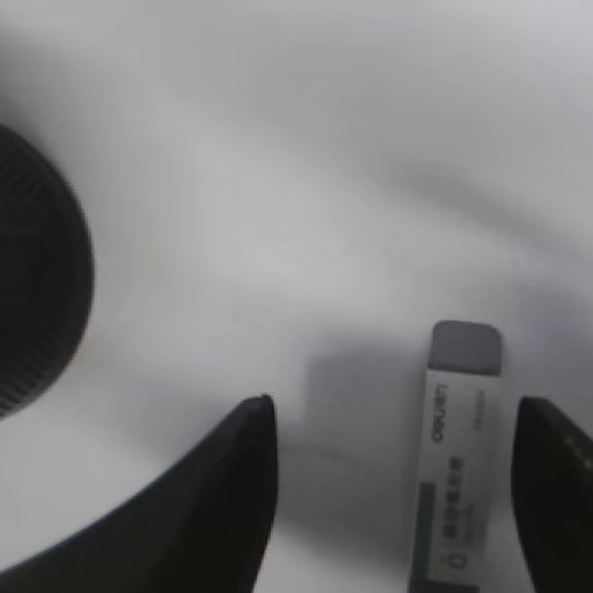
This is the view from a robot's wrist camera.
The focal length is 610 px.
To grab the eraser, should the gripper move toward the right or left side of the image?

right

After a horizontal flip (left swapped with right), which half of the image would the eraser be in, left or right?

left

